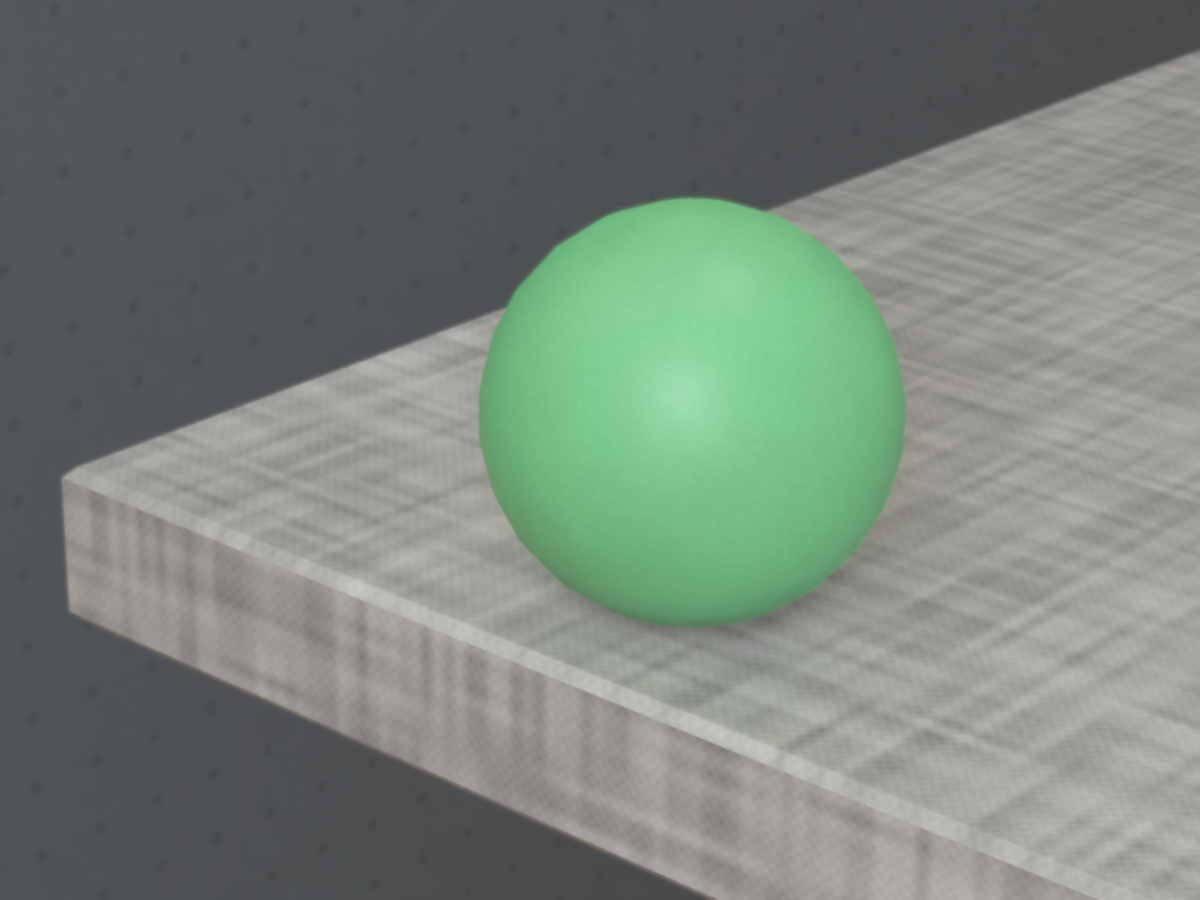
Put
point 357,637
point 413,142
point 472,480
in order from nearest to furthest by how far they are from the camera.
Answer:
point 357,637 → point 472,480 → point 413,142

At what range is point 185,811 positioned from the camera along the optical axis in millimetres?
1025

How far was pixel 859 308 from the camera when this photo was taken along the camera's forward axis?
490mm

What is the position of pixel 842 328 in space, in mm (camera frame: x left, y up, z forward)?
(-36, 18, 484)

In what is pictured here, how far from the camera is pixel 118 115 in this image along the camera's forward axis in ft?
3.04

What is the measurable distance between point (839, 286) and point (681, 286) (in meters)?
0.03

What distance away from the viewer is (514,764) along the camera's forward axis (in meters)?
0.51

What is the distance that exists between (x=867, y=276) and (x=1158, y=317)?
61 mm

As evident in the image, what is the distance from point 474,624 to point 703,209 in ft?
0.25

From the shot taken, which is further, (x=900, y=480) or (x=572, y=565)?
(x=900, y=480)

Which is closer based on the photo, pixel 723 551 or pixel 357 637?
pixel 723 551

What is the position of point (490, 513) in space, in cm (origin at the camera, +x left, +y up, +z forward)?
(1.9, -1.1, 55.2)

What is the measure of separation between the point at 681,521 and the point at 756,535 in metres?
0.01

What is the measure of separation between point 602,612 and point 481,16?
1.782 ft

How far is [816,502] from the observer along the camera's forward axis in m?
0.48

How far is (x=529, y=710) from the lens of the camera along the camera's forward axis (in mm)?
505

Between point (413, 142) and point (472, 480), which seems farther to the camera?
point (413, 142)

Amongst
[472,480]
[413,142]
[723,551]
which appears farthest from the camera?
[413,142]

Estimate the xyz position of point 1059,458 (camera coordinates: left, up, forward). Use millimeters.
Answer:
(-82, -2, 577)

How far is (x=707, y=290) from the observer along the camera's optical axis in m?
0.48

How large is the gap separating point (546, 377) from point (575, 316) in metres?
0.01

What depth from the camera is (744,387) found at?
18.63 inches

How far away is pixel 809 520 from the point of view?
18.97 inches
